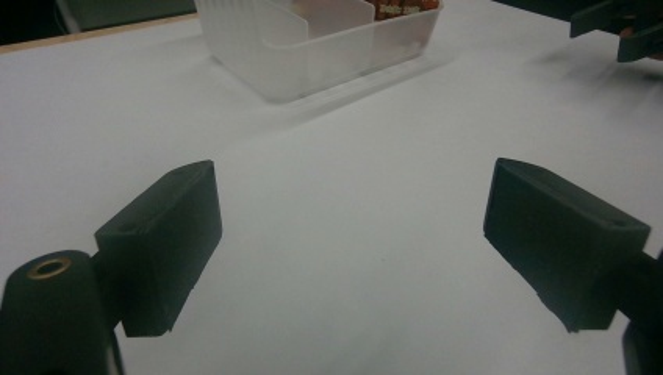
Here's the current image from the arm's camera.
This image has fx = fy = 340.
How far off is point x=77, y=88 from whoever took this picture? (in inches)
11
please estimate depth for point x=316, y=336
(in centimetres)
15
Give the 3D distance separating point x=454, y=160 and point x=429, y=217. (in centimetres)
7
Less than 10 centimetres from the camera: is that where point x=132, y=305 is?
yes
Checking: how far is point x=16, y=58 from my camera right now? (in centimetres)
32
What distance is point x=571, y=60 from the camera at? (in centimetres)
42
